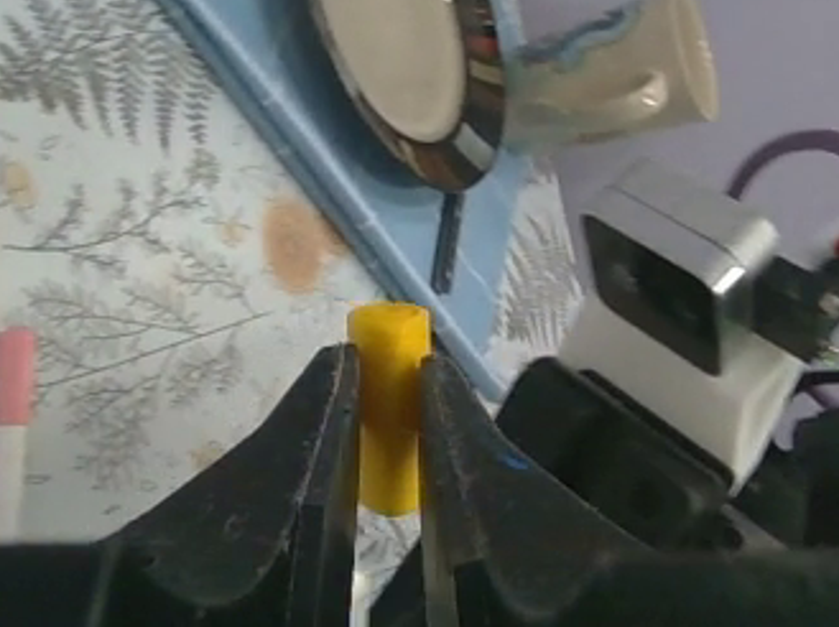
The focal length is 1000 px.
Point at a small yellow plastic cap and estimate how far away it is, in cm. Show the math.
Pixel: (391, 335)
Endpoints: (388, 304), (388, 513)
Span in pixels = 513 − 304 = 209 px
True span ≈ 3.2 cm
Distance = focal length × true span ÷ span in pixels = 1000 × 3.2 ÷ 209 = 15.3 cm
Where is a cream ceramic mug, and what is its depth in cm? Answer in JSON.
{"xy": [628, 72], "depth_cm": 62.9}
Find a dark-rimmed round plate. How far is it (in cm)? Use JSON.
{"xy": [401, 3], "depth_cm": 58.3}
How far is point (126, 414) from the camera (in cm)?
35.5
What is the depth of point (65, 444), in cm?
33.0
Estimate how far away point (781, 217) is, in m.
0.75
